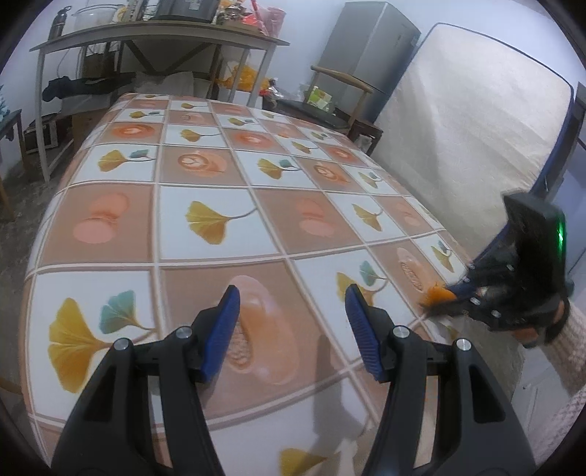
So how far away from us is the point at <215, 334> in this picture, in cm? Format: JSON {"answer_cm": 7.9}
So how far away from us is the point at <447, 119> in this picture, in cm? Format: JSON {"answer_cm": 126.0}
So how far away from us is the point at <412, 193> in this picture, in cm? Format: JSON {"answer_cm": 155.6}
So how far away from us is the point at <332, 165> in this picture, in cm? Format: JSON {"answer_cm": 38.2}
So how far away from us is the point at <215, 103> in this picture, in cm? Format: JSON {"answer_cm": 47.3}
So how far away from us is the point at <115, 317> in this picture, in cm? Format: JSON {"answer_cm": 8.9}
